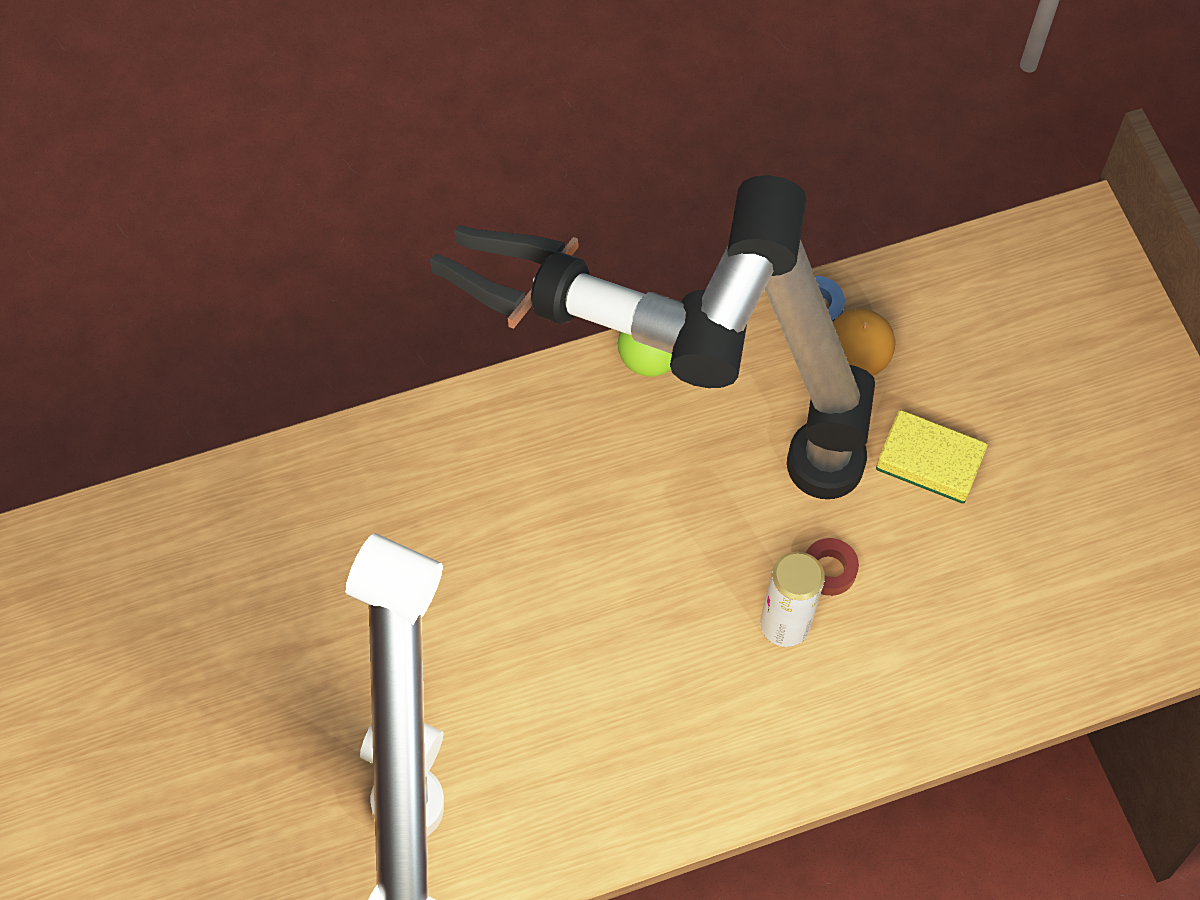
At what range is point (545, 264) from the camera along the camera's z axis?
2380mm

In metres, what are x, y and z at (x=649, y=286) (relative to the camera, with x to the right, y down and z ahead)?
(0.075, -0.249, 3.825)

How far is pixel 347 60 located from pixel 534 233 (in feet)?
1.421

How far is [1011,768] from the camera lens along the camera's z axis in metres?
3.504

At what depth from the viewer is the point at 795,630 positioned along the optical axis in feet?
8.490

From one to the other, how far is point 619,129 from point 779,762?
5.278 ft

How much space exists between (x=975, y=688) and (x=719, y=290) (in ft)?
1.885

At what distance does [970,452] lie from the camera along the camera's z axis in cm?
271.0

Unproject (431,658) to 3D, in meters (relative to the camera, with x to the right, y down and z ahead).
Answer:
(-0.175, 0.216, 2.611)

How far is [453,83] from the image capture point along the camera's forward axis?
3975 mm

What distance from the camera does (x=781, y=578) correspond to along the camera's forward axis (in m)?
2.520

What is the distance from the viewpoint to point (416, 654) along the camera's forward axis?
2046 mm

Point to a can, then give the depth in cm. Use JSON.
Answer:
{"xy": [792, 599], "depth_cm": 251.6}

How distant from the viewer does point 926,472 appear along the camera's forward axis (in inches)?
106.19

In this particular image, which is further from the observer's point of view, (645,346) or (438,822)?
(645,346)

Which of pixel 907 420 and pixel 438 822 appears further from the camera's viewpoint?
pixel 907 420

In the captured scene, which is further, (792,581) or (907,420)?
(907,420)

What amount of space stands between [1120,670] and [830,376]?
1.498 ft
